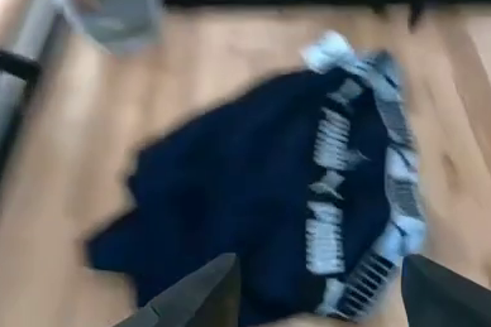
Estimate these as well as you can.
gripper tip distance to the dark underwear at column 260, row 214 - 267 mm
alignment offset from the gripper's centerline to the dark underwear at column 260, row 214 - left by 37 mm, then down by 80 mm
